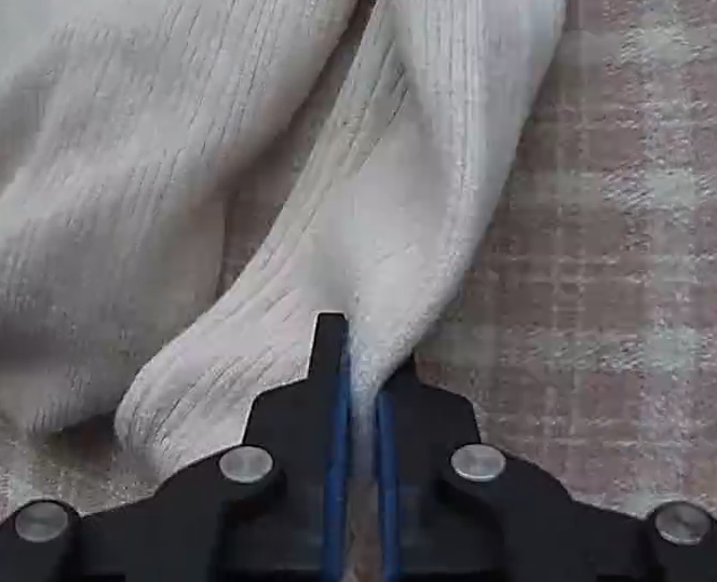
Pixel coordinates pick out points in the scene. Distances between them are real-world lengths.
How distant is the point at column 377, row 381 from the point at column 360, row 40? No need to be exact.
11 cm

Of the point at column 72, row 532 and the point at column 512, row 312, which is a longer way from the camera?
the point at column 512, row 312

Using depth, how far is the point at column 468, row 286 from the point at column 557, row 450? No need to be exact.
5 cm

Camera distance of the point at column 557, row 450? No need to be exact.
16 cm

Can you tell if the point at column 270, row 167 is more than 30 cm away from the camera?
no

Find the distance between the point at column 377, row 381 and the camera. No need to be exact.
11 cm

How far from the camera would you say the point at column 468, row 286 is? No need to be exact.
17 cm

